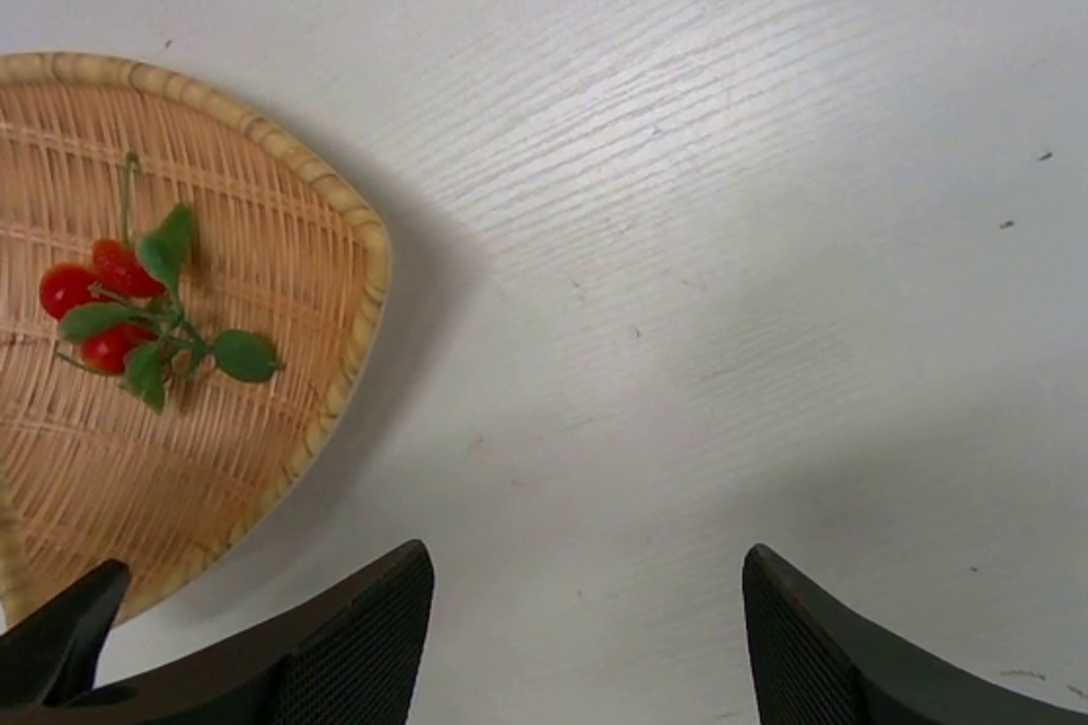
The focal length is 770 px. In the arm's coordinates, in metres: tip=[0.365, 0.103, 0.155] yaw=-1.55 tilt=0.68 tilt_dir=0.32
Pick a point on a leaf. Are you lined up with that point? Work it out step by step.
Leaf: pixel (247, 356)
Spot straight below the gripper: (689, 431)
Offset right in the image ≈ -0.174 m
Offset up in the image ≈ 0.025 m
Image right, in the arm's axes = (cos(yaw), sin(yaw)) = (cos(-1.55), sin(-1.55)) = (0.021, -1.000)
Image up, in the arm's axes = (-sin(yaw), cos(yaw)) = (1.000, 0.021)
Move = offset right · image right + offset up · image up = -0.174 · (0.021, -1.000) + 0.025 · (1.000, 0.021) = (0.021, 0.175) m
Target = tip + move = (0.365, 0.103) + (0.021, 0.175) = (0.386, 0.278) m
Distance to move = √(0.021² + 0.175²) = 0.176 m
Lined up (within 0.02 m)? 0.176 ≥ 0.02, so no
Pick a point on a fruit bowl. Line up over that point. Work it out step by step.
Fruit bowl: pixel (102, 475)
Spot straight below the gripper: (689, 431)
Offset right in the image ≈ -0.245 m
Offset up in the image ≈ -0.026 m
Image right, in the arm's axes = (cos(yaw), sin(yaw)) = (cos(-1.55), sin(-1.55)) = (0.021, -1.000)
Image up, in the arm's axes = (-sin(yaw), cos(yaw)) = (1.000, 0.021)
Move = offset right · image right + offset up · image up = -0.245 · (0.021, -1.000) + (-0.026) · (1.000, 0.021) = (-0.031, 0.244) m
Target = tip + move = (0.365, 0.103) + (-0.031, 0.244) = (0.334, 0.347) m
Distance to move = √((-0.031)² + 0.244²) = 0.246 m
Already lined up (within 0.02 m)? 0.246 ≥ 0.02, so no
